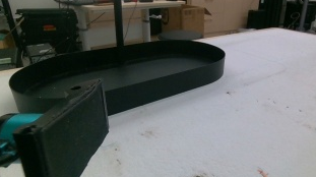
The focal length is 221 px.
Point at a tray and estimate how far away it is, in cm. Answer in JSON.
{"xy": [128, 70], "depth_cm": 36.7}
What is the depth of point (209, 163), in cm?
18.2
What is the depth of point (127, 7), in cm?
141.7
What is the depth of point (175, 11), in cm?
239.2
